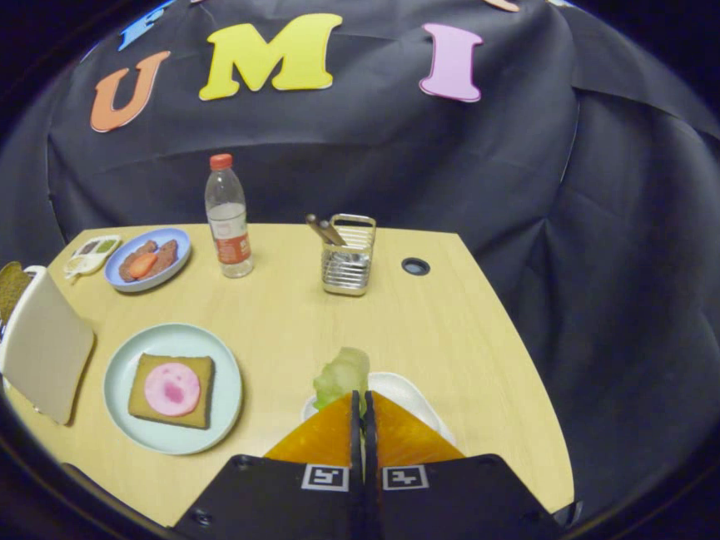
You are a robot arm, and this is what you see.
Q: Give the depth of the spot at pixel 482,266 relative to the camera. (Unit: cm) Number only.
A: 86.0
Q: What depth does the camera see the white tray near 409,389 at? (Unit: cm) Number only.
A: 28.4
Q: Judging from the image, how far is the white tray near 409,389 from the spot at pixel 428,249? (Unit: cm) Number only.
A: 37.5
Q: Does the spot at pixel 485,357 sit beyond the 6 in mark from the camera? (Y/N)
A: Y
